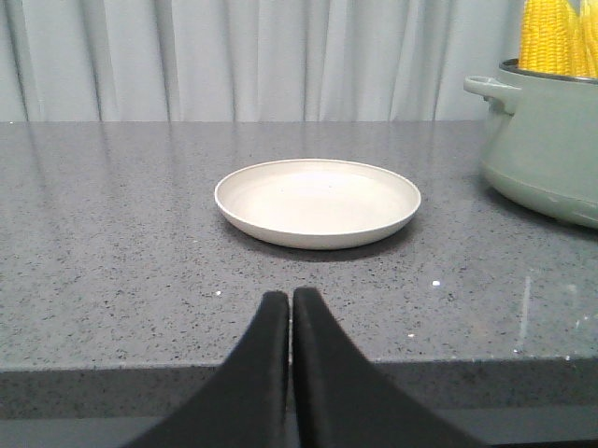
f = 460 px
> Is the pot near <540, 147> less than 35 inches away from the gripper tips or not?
yes
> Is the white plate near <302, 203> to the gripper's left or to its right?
It's right for the white plate near <302, 203>.
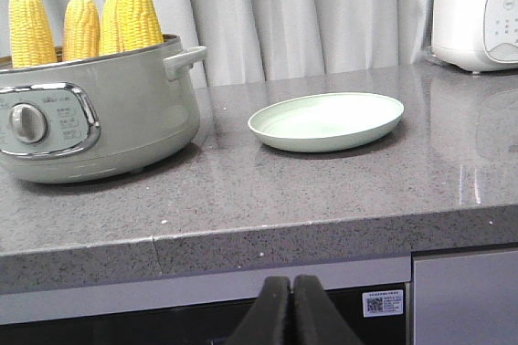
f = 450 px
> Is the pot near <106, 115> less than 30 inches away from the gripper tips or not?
yes
